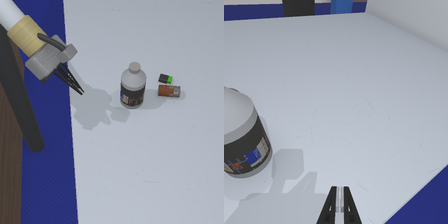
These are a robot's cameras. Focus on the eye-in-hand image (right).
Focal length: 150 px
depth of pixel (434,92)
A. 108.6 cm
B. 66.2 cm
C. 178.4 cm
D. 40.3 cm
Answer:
D. 40.3 cm
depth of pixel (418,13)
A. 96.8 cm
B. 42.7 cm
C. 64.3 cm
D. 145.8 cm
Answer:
C. 64.3 cm
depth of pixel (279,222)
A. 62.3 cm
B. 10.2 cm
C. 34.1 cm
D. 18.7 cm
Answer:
D. 18.7 cm
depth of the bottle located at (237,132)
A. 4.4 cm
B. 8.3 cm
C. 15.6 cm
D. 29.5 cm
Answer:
C. 15.6 cm
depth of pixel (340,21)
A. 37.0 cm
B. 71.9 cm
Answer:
B. 71.9 cm
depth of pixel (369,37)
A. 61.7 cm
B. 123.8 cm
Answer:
A. 61.7 cm
